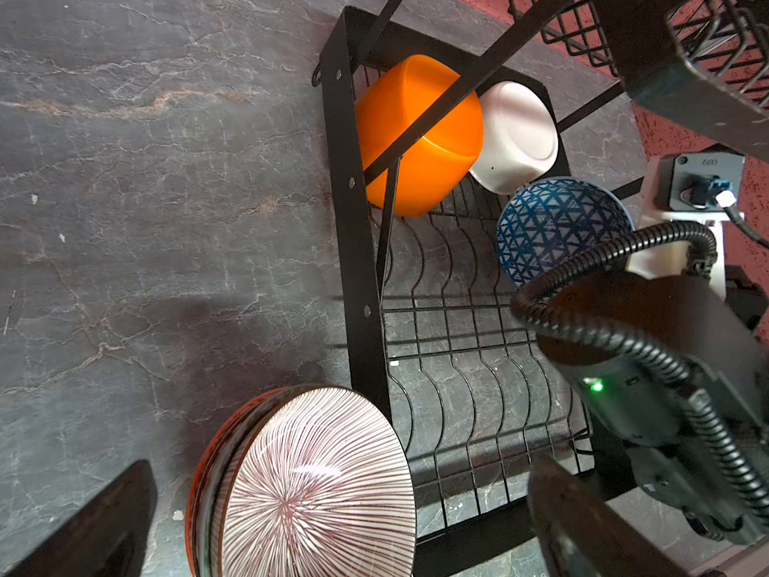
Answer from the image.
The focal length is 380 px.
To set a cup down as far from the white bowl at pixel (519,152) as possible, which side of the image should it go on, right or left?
left
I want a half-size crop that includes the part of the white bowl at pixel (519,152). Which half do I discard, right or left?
left
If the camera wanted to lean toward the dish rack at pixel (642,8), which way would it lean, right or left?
right
